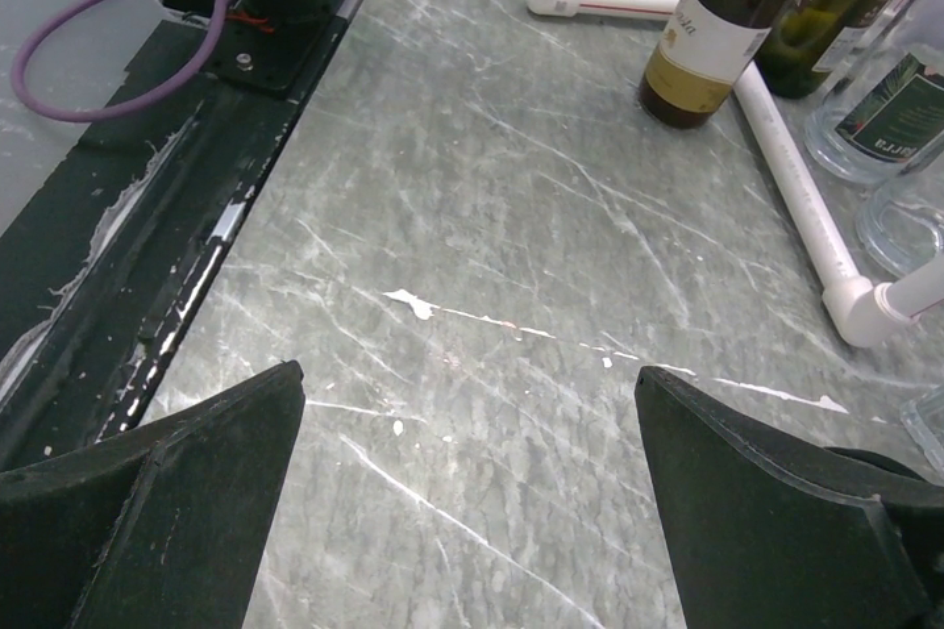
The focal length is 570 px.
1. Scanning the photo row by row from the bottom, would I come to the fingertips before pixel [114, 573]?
no
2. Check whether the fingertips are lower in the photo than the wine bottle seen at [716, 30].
yes
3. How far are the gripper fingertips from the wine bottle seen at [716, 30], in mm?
401
